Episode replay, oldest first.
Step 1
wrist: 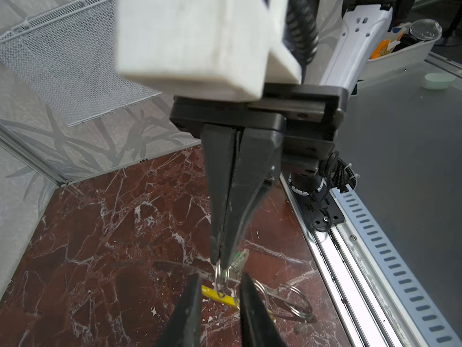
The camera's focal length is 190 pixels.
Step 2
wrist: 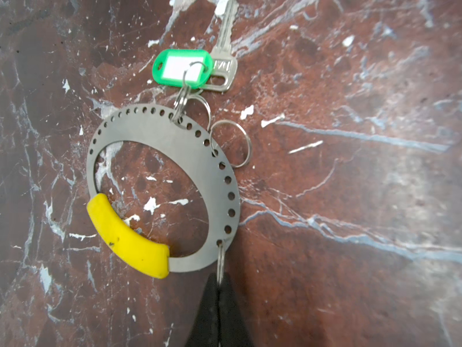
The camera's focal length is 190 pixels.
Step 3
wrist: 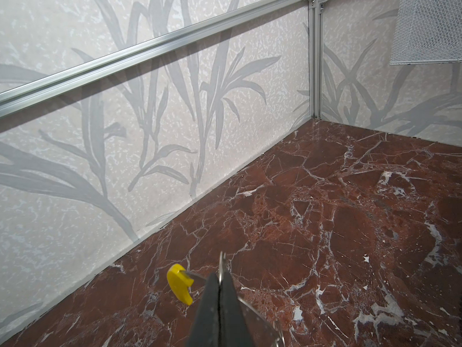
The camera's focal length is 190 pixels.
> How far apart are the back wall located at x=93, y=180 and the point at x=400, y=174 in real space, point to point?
28.8 inches.
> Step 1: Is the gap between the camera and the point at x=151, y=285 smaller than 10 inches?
No.
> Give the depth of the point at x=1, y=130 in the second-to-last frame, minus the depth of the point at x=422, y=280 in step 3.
-4.8 inches.
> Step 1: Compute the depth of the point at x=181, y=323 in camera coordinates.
2.5 inches.
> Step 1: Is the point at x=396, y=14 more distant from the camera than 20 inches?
No.
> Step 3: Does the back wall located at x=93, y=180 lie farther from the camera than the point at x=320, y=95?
No.
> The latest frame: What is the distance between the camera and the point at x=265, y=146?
28.6 inches.
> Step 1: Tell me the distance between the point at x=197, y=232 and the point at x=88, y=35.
18.6 inches.
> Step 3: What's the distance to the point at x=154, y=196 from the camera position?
21.6 inches.
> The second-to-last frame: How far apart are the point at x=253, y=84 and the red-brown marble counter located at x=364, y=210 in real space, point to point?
3.1 inches.
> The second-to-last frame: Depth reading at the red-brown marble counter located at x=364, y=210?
3.4 inches.
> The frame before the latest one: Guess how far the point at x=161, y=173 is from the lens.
4.9 inches.
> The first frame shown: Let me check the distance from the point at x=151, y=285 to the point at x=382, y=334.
15.3 inches.
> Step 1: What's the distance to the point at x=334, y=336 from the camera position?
11.7 inches.
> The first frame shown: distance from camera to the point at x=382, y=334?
11.4 inches.
